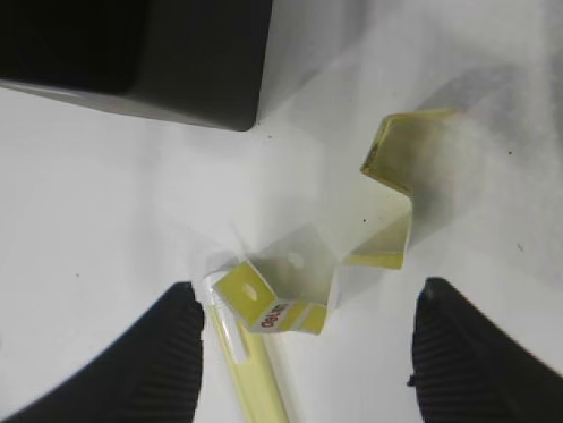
1. How far is point (435, 129) located from point (436, 303)? I need it in metres.
0.124m
2. Work out how far point (82, 159) is from the camera's viewpoint. I need it in metres.
0.250m
3. Is point (20, 343) nearer the camera than point (435, 129), or is it the reverse?
Point (435, 129)
4. Guess how far point (162, 186) is from the lens. I need it in metres.
0.242m
